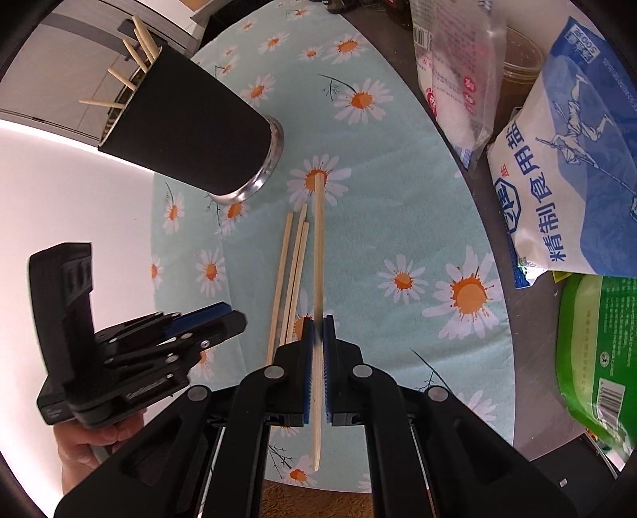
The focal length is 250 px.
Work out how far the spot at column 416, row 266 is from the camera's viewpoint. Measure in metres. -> The depth is 0.173 metres.
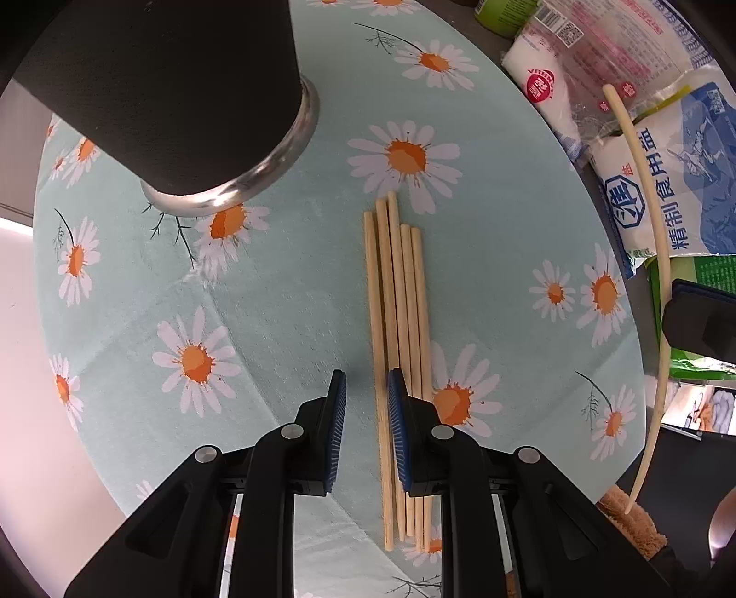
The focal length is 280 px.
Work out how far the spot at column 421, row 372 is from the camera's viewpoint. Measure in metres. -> The depth is 0.134 metres.
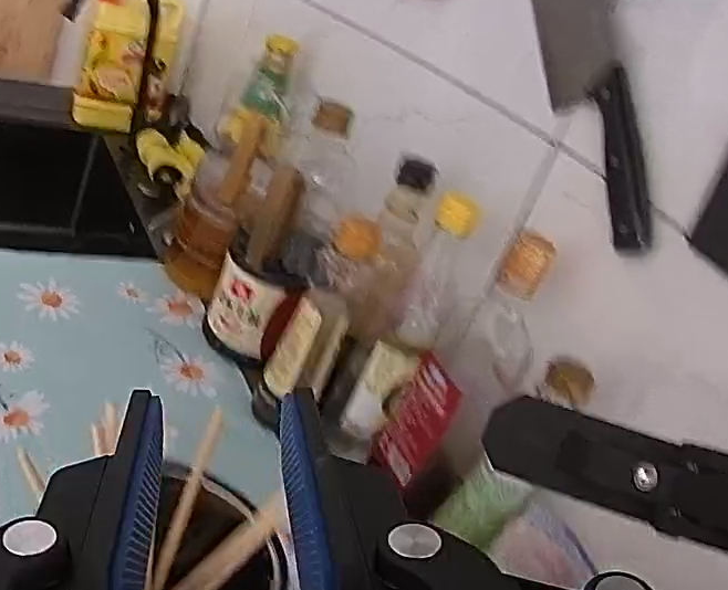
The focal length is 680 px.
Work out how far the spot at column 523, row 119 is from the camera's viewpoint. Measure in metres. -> The depth is 0.525 metres.
